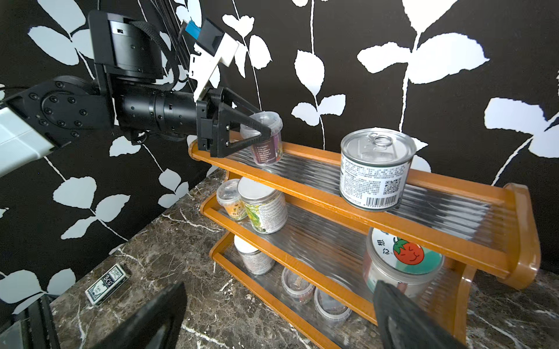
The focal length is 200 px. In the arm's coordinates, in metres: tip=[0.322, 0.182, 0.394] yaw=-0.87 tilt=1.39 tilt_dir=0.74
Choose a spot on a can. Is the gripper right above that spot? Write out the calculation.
Can: pixel (377, 150)
Going straight down, the gripper lands: below the image
Gap right in the image ≈ 0.104 m
Gap up in the image ≈ 0.141 m
Image right, in the arm's axes = (cos(yaw), sin(yaw)) = (cos(-0.87), sin(-0.87)) = (0.645, -0.764)
Image up, in the arm's axes = (-sin(yaw), cos(yaw)) = (0.764, 0.645)
Move = gap right * image right + gap up * image up = 0.104 * (0.645, -0.764) + 0.141 * (0.764, 0.645) = (0.175, 0.011) m
New position = tip + move = (0.322, 0.182) + (0.175, 0.011) = (0.497, 0.193) m
Distance to move = sqrt(0.175^2 + 0.011^2) = 0.175 m
Lined up (within 0.02 m)? 0.175 >= 0.02, so no
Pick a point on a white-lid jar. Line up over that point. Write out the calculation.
White-lid jar: pixel (259, 262)
Going straight down, the gripper lands: below the image
Gap right in the image ≈ -0.097 m
Gap up in the image ≈ 0.206 m
Image right, in the arm's axes = (cos(yaw), sin(yaw)) = (cos(-0.87), sin(-0.87)) = (0.645, -0.764)
Image up, in the arm's axes = (-sin(yaw), cos(yaw)) = (0.764, 0.645)
Move = gap right * image right + gap up * image up = -0.097 * (0.645, -0.764) + 0.206 * (0.764, 0.645) = (0.095, 0.207) m
New position = tip + move = (0.322, 0.182) + (0.095, 0.207) = (0.417, 0.389) m
Distance to move = sqrt(0.095^2 + 0.207^2) = 0.228 m
Already lined up (within 0.02 m)? 0.228 >= 0.02, so no
